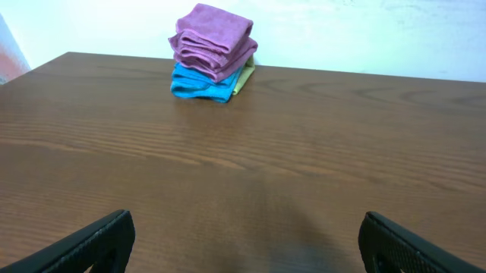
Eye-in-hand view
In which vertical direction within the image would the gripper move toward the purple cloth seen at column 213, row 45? up
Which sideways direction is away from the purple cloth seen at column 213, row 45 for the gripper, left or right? right
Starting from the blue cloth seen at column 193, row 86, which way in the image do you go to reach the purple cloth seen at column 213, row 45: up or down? up
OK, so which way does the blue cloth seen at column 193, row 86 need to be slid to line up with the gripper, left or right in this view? right
